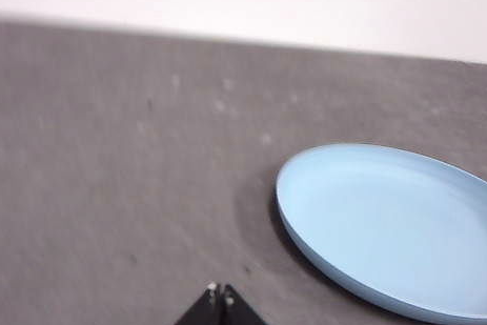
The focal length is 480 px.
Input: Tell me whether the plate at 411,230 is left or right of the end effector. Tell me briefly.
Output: I'm going with right.
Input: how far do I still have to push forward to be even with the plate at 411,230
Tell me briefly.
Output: Still 8.7 inches.
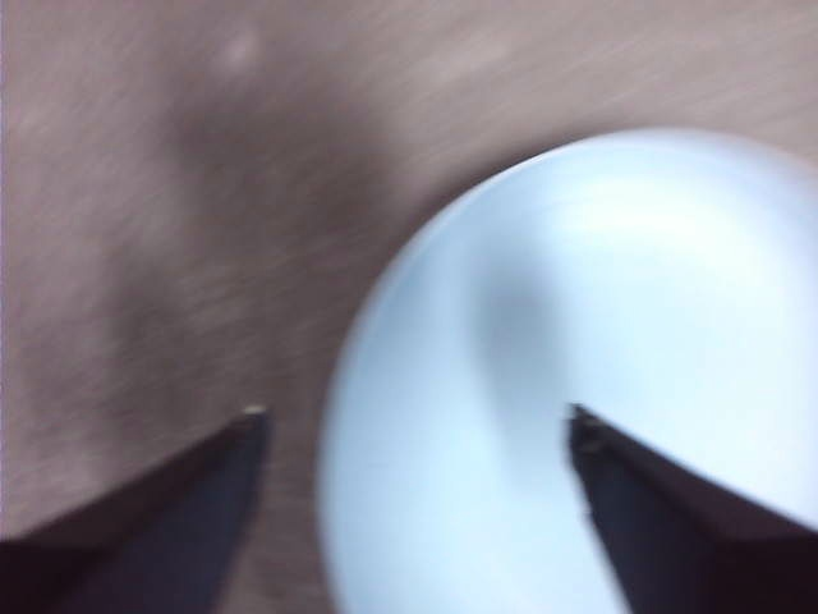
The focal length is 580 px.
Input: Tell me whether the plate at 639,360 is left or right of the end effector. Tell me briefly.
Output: I'm going with right.
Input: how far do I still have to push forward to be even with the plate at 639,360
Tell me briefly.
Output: Still 3.0 inches.
